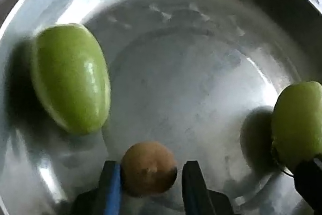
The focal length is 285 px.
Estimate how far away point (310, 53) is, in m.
0.19
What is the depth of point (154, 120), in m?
0.16
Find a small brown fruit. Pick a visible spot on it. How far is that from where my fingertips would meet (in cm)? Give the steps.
Where the fingertips would meet: pixel (148, 171), depth ≈ 13.1 cm
Small brown fruit: pixel (149, 169), depth ≈ 11.6 cm
Forward = object depth - fingertip depth = 11.6 - 13.1 = -1.5 cm
Right of the fingertips ≈ 0.0 cm
Down from the fingertips ≈ -0.5 cm
Distance = sqrt(forward^2 + right^2 + down^2) = sqrt((-1.5)^2 + 0.0^2 + (-0.5)^2) = 1.6 cm
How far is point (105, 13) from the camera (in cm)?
17.1
